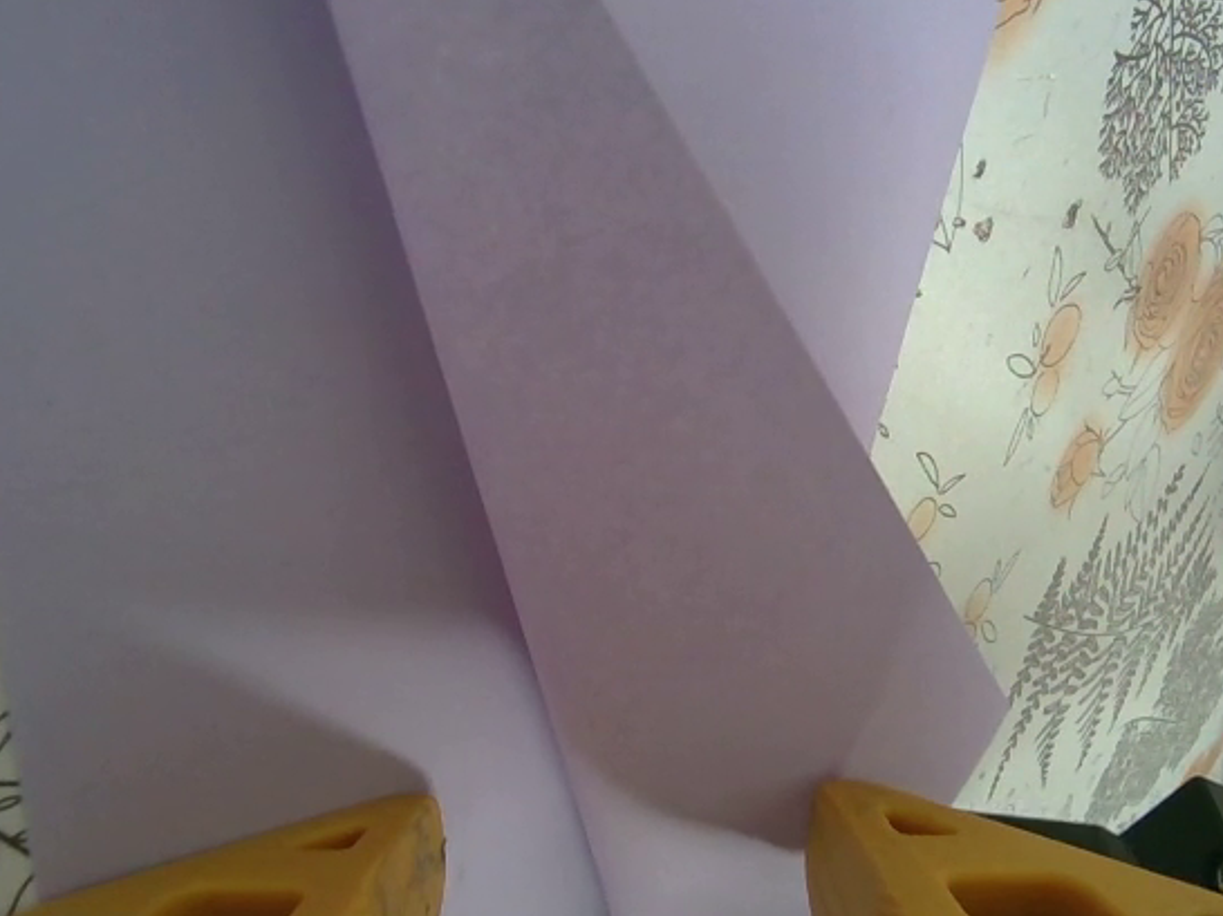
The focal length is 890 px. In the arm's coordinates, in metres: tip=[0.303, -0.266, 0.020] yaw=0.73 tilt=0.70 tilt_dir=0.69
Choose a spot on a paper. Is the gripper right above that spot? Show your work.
Paper: at (742, 632)
Going straight down, the gripper lands at: (608, 818)
Gap right in the image ≈ 0.011 m
Gap up in the image ≈ 0.024 m
Image right, in the arm's axes = (cos(yaw), sin(yaw)) = (cos(0.73), sin(0.73)) = (0.745, 0.667)
Image up, in the arm's axes = (-sin(yaw), cos(yaw)) = (-0.667, 0.745)
Move = gap right × image right + gap up × image up = 0.011 × (0.745, 0.667) + 0.024 × (-0.667, 0.745) = (-0.008, 0.025) m
New position = tip + move = (0.303, -0.266) + (-0.008, 0.025) = (0.295, -0.241) m
Length of the move = √((-0.008)² + 0.025²) = 0.026 m
Lined up (within 0.02 m)? 0.026 ≥ 0.02, so no
